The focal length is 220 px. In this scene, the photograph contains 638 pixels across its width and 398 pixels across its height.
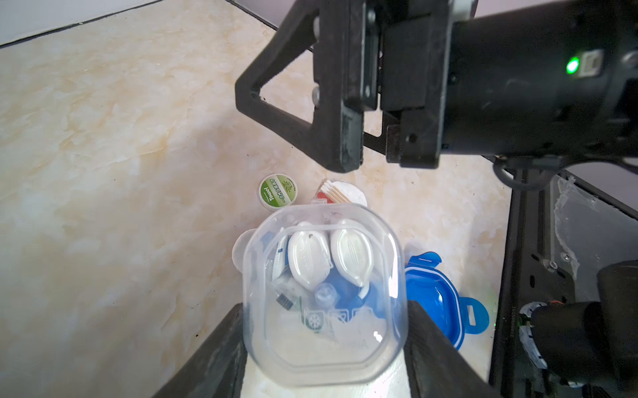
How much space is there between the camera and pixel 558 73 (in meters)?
0.077

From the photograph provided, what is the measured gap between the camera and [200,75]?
0.347 m

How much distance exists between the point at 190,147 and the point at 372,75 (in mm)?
275

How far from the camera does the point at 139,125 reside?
0.923ft

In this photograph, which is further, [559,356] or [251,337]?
[559,356]

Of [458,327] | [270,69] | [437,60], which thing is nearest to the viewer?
[437,60]

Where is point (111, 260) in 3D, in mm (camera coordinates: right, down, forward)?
(-196, 61, 207)

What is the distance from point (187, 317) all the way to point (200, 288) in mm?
24

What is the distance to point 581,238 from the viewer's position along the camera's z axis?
13.42 inches

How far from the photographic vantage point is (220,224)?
24.4 cm

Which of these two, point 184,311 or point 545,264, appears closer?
point 184,311

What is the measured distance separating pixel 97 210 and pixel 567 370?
0.480 metres

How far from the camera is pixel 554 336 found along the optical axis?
0.220 m

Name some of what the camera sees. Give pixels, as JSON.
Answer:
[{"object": "clear lidless canister", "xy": [324, 331]}]

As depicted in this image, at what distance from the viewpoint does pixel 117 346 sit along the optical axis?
0.592ft

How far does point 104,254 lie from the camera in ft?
0.683

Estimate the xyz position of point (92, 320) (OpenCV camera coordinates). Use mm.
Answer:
(-190, 101, 185)

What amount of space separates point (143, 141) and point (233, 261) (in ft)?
0.603
